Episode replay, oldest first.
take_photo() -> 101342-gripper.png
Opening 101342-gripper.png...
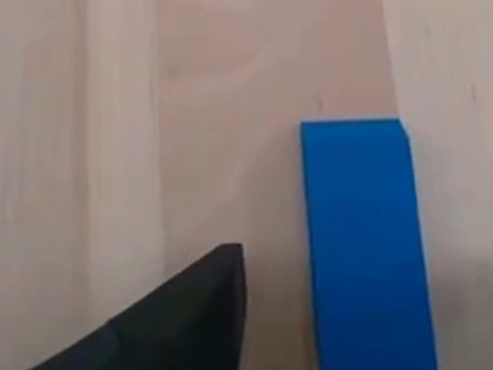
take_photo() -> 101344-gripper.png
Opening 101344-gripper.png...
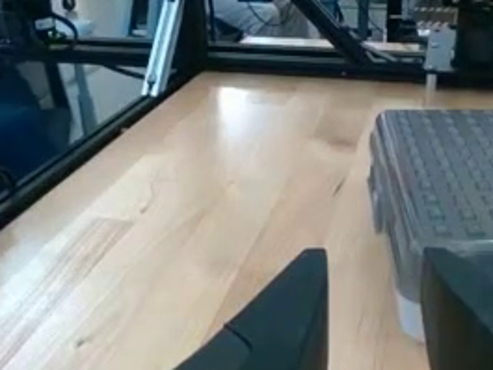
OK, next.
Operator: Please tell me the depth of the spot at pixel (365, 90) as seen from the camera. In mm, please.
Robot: 715 millimeters
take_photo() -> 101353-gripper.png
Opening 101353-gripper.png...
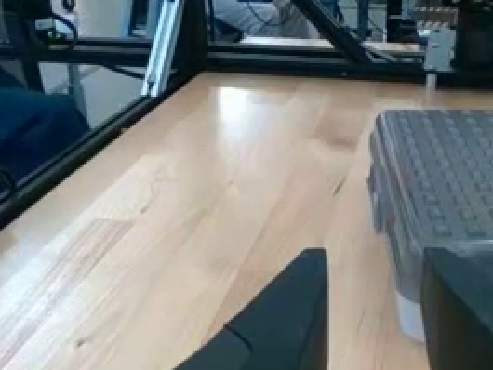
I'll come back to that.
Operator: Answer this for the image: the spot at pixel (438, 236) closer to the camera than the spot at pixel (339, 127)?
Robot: yep
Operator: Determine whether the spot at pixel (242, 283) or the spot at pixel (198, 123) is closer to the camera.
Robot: the spot at pixel (242, 283)
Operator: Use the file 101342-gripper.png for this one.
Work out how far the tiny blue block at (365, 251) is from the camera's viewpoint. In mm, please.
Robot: 111 millimeters
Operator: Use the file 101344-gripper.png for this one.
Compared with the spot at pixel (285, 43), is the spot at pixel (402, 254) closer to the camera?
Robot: yep
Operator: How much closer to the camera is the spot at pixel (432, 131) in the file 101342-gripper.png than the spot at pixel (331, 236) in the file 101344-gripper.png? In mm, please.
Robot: 291 millimeters
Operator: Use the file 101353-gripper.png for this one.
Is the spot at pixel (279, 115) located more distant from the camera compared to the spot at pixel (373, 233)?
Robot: yep
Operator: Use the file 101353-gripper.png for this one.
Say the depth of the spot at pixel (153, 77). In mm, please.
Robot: 744 millimeters
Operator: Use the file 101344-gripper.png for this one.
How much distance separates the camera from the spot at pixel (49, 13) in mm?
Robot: 902 millimeters
